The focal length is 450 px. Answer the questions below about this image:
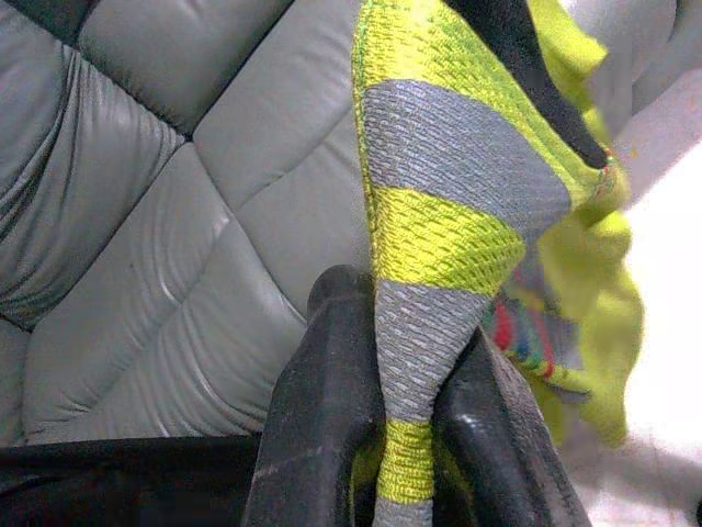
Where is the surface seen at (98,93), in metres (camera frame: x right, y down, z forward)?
(-0.448, -0.291, 0.764)

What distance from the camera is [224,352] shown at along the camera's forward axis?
54.9 centimetres

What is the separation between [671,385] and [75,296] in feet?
3.244

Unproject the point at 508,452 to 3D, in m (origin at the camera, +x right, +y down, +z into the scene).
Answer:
(0.019, 0.023, 0.054)

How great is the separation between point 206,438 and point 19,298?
54.1cm

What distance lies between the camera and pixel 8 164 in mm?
714

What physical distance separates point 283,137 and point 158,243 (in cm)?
27.3

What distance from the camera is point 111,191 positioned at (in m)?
0.784

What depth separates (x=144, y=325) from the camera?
0.670 m

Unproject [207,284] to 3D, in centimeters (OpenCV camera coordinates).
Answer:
(-20.5, 3.2, 61.3)

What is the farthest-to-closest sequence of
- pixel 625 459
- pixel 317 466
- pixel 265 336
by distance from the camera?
1. pixel 625 459
2. pixel 265 336
3. pixel 317 466

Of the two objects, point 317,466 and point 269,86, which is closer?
point 317,466

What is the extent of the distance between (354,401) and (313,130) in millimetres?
587

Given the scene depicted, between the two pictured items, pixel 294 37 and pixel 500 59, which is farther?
pixel 294 37

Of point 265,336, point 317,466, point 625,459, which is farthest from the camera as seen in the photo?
point 625,459

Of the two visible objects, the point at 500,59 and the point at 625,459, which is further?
the point at 625,459

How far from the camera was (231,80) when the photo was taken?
775mm

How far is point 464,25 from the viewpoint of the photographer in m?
0.061

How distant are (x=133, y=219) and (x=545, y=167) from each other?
0.838m

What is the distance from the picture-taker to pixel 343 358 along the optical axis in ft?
0.207

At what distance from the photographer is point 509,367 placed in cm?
6.8

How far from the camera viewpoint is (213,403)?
545 millimetres

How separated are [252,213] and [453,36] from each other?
1.902 ft
